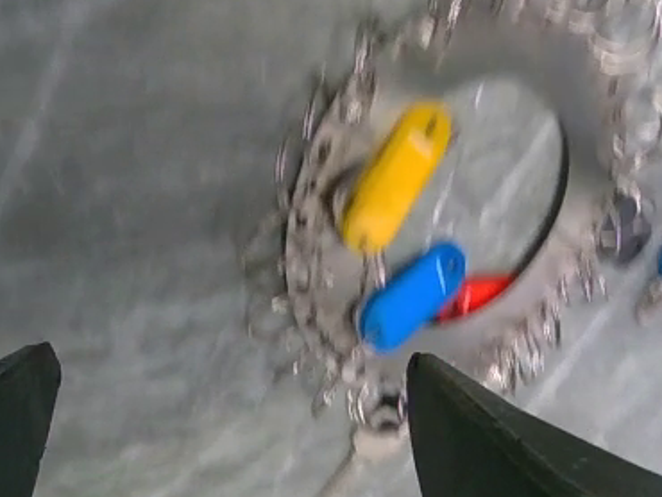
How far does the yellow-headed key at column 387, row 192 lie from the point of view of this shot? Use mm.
204 mm
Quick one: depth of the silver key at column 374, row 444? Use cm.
27.5 cm
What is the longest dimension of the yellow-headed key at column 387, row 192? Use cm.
4.9 cm
